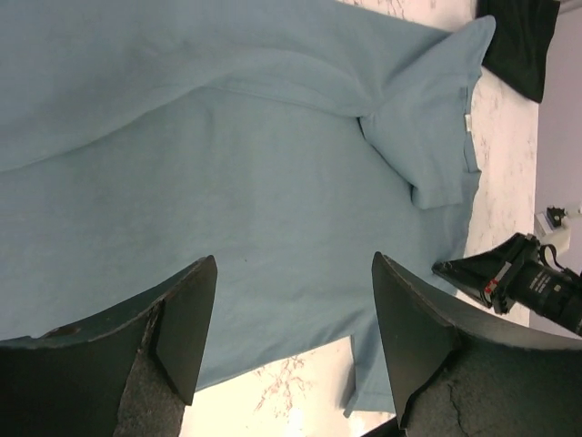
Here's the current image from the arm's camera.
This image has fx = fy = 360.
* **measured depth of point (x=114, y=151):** 10.6 inches
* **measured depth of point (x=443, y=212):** 20.8 inches
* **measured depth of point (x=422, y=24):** 18.8 inches
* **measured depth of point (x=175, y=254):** 11.9 inches
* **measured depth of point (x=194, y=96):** 11.9 inches
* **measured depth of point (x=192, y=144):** 12.0 inches
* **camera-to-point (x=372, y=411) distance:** 18.2 inches
